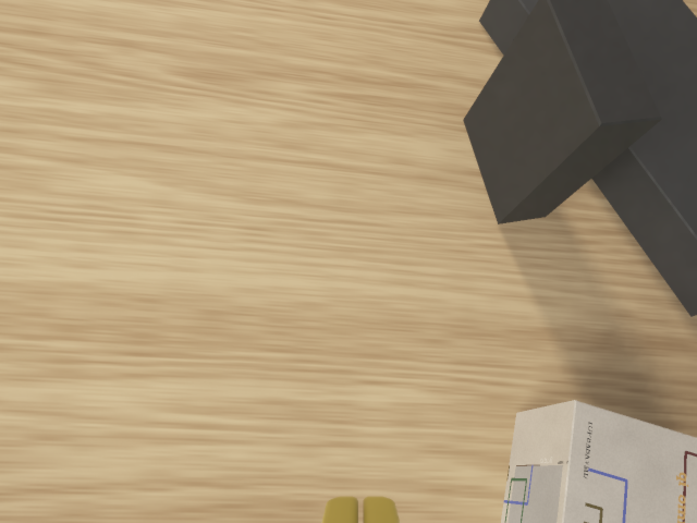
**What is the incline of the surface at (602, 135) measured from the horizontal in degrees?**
~90 degrees

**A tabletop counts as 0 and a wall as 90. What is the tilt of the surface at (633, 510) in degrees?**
~0 degrees

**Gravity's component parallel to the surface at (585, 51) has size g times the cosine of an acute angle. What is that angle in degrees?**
~90 degrees

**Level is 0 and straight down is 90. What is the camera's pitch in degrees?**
~67 degrees

